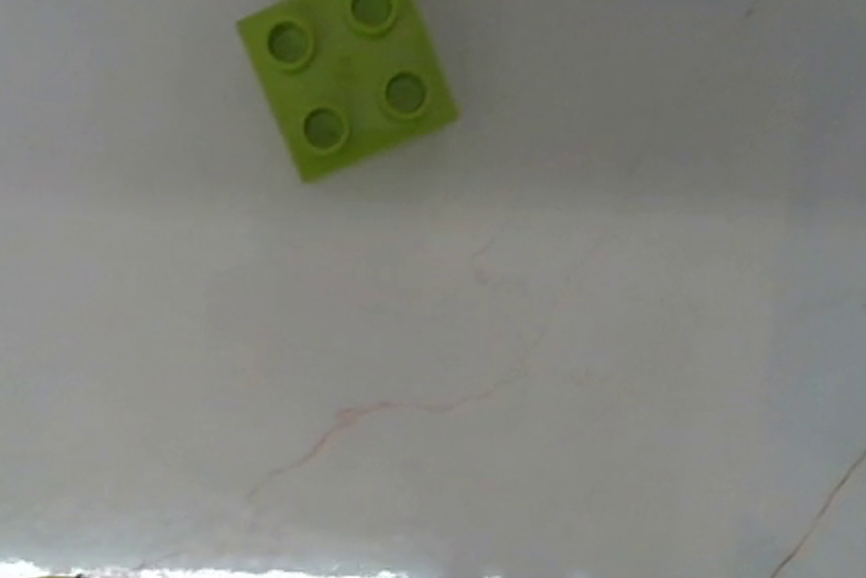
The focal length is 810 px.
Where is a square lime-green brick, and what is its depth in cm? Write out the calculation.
Location: (346, 64)
Opposite edges: (268, 102), (428, 36)
Apparent span = √((428 − 268)² + (102 − 36)²) = 173 px
Real span ≈ 3.1 cm
Distance from the camera = focal length × real span ÷ apparent span = 810 × 3.1 ÷ 173 = 14.5 cm
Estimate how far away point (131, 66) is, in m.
0.164
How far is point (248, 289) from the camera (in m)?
0.173
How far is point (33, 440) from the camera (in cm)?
17.9
